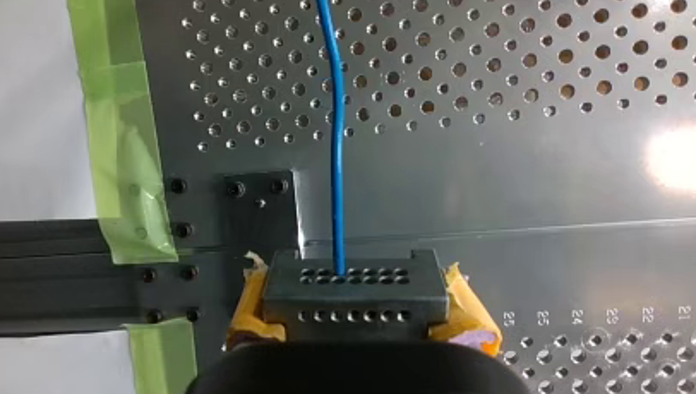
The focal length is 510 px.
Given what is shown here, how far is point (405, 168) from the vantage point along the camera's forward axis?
0.325m

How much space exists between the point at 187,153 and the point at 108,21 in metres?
0.102

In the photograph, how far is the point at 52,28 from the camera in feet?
1.169

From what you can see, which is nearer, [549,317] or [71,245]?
[549,317]

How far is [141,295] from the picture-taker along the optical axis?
0.366m

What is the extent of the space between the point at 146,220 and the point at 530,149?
25.5 cm

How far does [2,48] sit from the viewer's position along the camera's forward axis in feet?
1.190

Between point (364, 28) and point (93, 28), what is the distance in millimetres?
184

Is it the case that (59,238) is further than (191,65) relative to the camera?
Yes

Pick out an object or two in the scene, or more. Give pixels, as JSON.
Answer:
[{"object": "blue cable", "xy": [338, 149]}]

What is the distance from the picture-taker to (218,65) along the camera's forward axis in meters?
0.340

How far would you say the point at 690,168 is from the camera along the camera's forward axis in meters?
0.297

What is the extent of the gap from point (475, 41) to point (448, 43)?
1.6cm

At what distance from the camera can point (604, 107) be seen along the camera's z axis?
30.2 centimetres

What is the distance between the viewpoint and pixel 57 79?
36.0 cm

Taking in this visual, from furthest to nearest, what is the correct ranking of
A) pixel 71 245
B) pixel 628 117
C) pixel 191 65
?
pixel 71 245
pixel 191 65
pixel 628 117

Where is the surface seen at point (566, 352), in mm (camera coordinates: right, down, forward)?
(135, 96, 318)

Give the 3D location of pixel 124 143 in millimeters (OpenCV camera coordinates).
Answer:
(-153, -37, 355)
